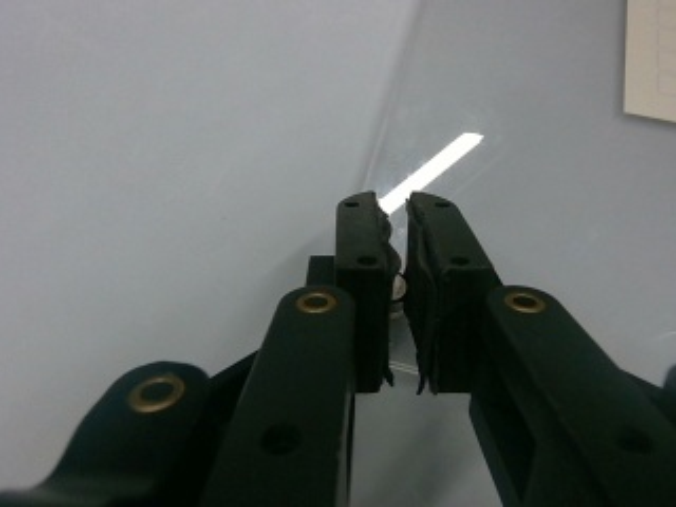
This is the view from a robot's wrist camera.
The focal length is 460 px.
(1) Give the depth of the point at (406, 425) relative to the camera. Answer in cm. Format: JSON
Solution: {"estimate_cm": 10.2}
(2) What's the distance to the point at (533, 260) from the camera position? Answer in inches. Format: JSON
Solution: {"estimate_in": 4.6}
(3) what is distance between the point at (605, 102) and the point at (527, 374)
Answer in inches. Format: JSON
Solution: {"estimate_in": 4.5}
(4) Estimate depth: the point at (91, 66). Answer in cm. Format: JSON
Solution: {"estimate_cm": 15.8}
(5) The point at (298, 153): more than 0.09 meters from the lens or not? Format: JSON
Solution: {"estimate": true}
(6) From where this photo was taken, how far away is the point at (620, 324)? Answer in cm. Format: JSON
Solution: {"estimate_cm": 10.8}
